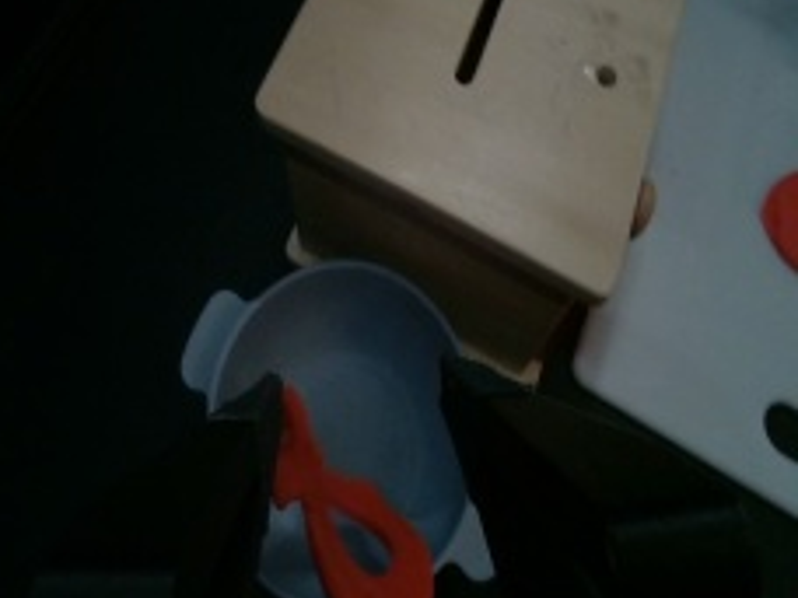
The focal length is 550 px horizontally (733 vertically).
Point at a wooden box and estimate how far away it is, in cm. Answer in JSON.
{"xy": [463, 99], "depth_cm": 20.3}
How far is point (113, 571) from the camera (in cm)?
7.1
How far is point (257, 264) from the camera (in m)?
0.340
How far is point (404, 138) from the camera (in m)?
0.200
